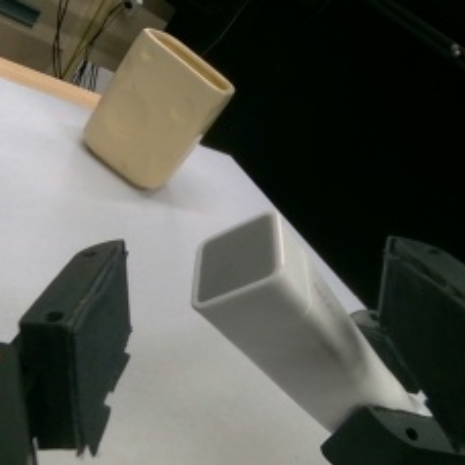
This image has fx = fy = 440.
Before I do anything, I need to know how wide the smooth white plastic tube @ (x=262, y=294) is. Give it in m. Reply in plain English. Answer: Maybe 0.023 metres.
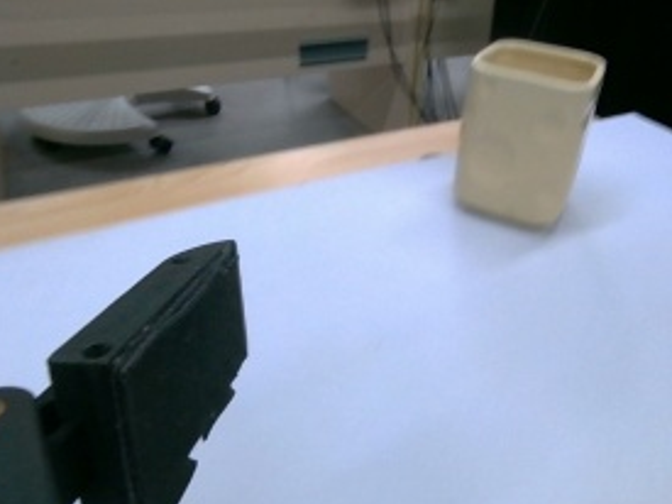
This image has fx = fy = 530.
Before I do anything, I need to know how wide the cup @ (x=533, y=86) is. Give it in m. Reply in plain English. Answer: Maybe 0.081 metres.
